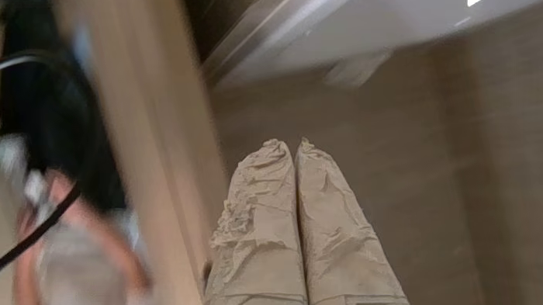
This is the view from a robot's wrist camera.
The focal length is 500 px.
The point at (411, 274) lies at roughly 4.8 ft from the camera.
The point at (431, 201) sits 4.9 ft from the camera.
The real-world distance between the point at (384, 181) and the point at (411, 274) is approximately 0.9 ft.
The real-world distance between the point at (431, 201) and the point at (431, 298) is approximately 0.9 ft.
